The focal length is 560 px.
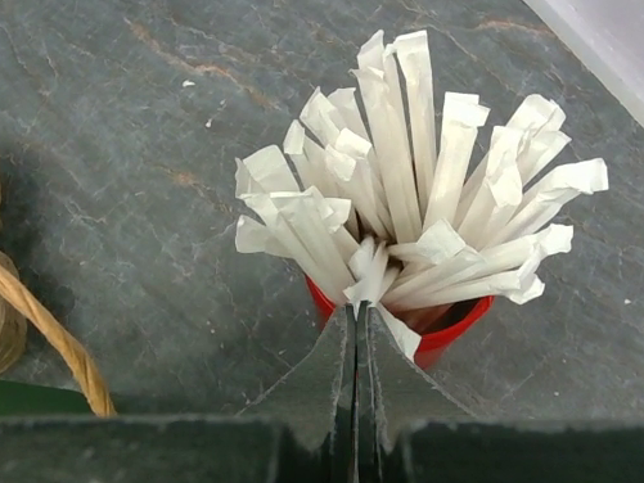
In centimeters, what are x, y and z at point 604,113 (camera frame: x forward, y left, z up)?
(48.6, -25.6, 11.6)

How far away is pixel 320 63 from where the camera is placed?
518 mm

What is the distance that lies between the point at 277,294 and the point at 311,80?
203 mm

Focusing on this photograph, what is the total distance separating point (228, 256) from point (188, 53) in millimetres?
206

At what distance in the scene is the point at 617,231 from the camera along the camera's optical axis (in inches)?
17.55

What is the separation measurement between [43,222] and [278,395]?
1.467 ft

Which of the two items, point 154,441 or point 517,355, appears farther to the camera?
point 517,355

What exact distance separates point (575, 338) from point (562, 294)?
3.6cm

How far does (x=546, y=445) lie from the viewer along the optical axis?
0.032 metres

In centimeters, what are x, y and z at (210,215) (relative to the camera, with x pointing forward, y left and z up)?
(46.9, 9.1, 2.1)

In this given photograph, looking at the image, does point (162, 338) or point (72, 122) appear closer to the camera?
point (162, 338)

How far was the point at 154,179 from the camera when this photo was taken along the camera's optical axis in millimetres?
483

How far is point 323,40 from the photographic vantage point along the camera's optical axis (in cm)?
52.7

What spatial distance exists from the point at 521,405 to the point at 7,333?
0.360 meters

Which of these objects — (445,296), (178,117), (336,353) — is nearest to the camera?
(336,353)

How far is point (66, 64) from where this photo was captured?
1.738ft

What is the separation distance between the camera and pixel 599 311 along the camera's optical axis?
1.388 feet

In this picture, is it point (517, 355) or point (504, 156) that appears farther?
point (517, 355)

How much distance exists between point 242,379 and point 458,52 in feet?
1.154

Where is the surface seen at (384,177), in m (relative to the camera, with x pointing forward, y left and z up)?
(0.255, -0.029, 0.029)

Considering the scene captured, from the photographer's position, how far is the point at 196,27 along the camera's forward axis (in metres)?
0.538

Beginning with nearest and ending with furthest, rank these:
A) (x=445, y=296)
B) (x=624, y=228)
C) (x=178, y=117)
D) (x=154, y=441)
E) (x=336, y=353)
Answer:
(x=154, y=441)
(x=336, y=353)
(x=445, y=296)
(x=624, y=228)
(x=178, y=117)

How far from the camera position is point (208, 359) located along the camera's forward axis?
0.427 metres
